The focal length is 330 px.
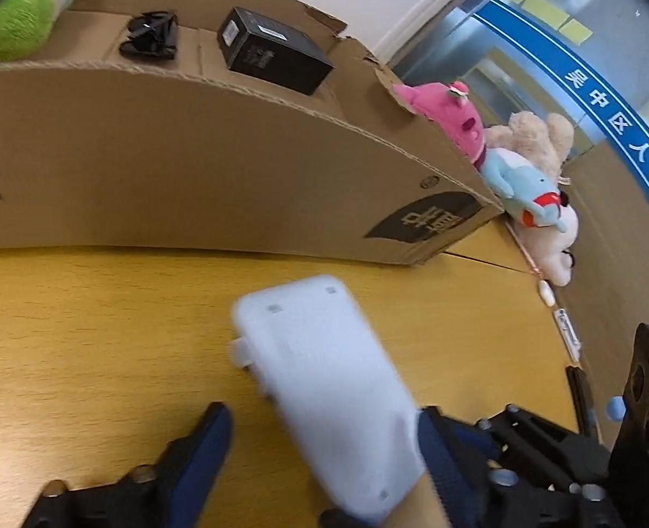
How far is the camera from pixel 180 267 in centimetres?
14.6

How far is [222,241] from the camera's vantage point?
0.153 m

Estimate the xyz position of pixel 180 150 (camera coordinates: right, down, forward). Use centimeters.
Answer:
(-4.5, -3.7, 9.4)

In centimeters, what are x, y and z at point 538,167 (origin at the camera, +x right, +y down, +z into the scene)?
(39.0, -19.6, 51.1)

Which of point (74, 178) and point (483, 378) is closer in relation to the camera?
point (74, 178)

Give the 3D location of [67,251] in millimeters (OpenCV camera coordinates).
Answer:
(-113, -11, 116)

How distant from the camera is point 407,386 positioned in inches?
7.42

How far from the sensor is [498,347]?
0.293 meters

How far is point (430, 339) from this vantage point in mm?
229

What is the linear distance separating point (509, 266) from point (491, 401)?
276 mm

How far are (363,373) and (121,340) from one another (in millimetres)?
106

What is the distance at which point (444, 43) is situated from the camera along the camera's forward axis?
2.693 feet

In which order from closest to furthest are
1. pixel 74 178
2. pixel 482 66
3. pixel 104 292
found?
1. pixel 74 178
2. pixel 104 292
3. pixel 482 66

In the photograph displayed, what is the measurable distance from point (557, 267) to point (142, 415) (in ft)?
2.133

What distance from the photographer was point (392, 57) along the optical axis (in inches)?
38.27

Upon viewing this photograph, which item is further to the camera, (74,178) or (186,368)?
(186,368)

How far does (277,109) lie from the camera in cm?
9.3

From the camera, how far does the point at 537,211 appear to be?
44.6 cm

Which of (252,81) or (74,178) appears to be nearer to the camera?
(74,178)

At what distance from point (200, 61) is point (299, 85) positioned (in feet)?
0.331

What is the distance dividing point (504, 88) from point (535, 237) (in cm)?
46.8

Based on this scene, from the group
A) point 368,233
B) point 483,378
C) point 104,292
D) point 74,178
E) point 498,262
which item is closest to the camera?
point 74,178

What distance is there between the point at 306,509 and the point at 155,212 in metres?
0.138
